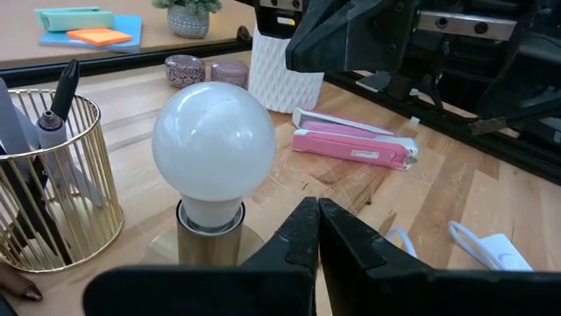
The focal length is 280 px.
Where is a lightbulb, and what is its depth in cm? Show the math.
Position in the image: (213, 137)
Endpoints: (162, 110), (257, 186)
Apparent size = √((257 - 162)² + (186 - 110)²) = 122 px
Actual size ≈ 5.4 cm
Distance from the camera = focal length · actual size / apparent size = 280 · 5.4 / 122 = 12.4 cm
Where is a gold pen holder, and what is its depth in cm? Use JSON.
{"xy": [61, 219], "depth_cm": 17.8}
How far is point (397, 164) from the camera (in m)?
0.380
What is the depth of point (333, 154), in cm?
37.4
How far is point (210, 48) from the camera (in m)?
0.612
